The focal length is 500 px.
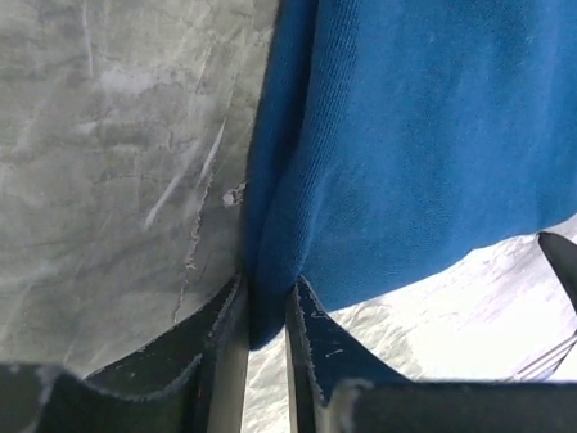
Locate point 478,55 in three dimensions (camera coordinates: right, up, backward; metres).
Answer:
(0.056, 0.048, -0.149)

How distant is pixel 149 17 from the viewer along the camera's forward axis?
92mm

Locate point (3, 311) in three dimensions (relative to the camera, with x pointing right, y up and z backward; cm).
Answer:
(-6.1, -2.0, -10.6)

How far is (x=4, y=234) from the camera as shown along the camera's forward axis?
0.319 feet

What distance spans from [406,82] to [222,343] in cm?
8.7

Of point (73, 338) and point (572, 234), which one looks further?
point (572, 234)

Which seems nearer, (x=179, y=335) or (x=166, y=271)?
(x=179, y=335)

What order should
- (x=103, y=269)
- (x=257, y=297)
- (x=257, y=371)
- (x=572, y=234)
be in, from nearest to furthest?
(x=103, y=269) → (x=257, y=297) → (x=257, y=371) → (x=572, y=234)

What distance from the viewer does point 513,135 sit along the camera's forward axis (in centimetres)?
18.8

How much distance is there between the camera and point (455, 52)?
0.466ft

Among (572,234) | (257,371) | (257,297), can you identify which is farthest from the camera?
(572,234)

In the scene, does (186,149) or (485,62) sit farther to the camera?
(485,62)

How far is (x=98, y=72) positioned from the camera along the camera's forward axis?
0.301 feet

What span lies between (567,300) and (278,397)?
1.269 feet

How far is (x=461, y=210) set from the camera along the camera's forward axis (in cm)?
19.3

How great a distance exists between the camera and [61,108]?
91 mm

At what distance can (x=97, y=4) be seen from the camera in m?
0.09

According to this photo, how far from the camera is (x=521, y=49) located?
0.512 feet

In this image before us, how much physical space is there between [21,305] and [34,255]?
0.52 inches

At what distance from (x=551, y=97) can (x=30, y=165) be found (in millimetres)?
183

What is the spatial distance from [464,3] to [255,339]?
115 millimetres

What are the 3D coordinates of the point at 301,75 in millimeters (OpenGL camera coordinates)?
(3, 33, -117)

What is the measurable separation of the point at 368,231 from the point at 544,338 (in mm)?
443
